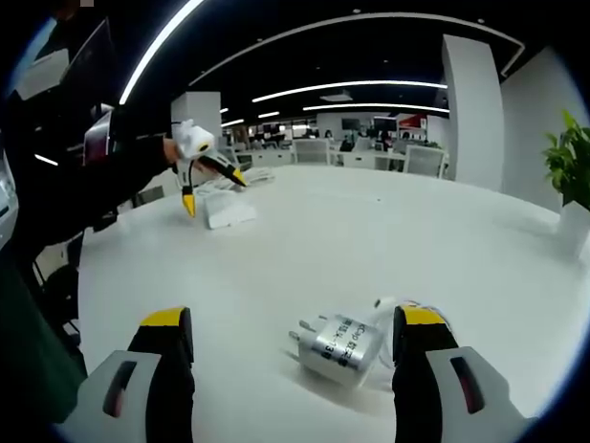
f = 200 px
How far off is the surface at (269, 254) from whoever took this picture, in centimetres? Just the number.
27.8
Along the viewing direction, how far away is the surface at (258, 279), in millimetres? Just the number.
227
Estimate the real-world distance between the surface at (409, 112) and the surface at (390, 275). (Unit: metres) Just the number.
5.803
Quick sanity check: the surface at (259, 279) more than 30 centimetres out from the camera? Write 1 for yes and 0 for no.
0
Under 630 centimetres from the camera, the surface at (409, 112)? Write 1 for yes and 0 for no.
1
